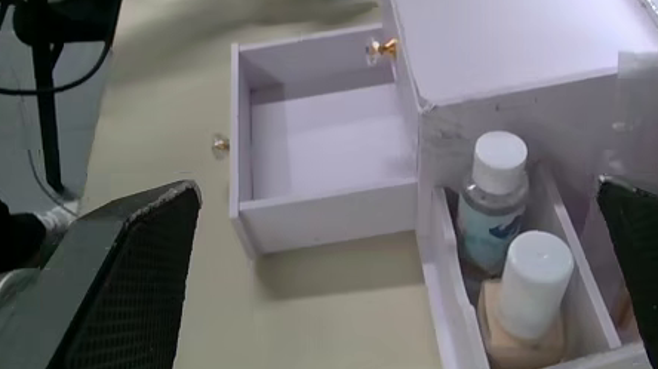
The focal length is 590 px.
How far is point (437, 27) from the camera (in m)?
0.307
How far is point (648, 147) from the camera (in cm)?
27.3
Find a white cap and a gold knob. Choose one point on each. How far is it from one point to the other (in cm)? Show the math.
White cap: at (537, 271), depth ≈ 21.1 cm
Gold knob: at (221, 143), depth ≈ 38.2 cm
Difference in the image plane ≈ 15.9 cm
Depth difference = 38.2 - 21.1 = 17.1 cm
Total distance = √(difference in the image plane² + depth difference²) = √(15.9² + 17.1²) = 23.3 cm
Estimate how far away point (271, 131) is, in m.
0.409
